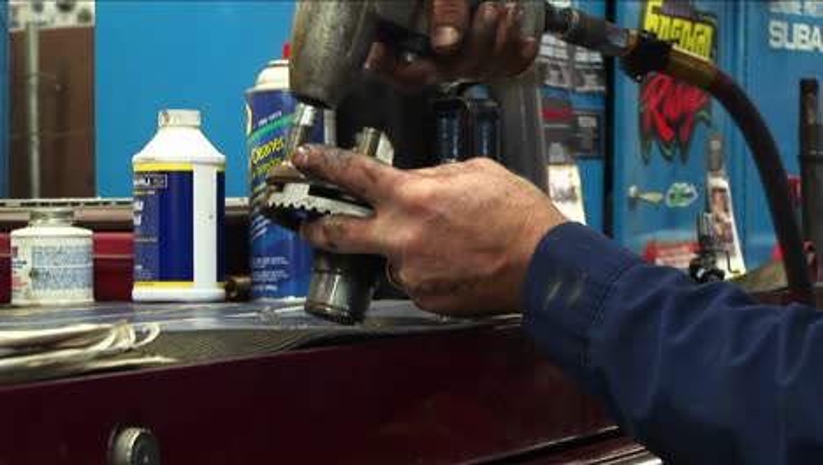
For the aerosol spray can at 264,154 versus the white plastic bottle at 178,214, the larger object is the aerosol spray can.
Measured from the camera, the closer of the shirt cuff at 570,291 and the white plastic bottle at 178,214 is the shirt cuff.
The metal shaft at 345,272 sits 1.3 metres from the camera.
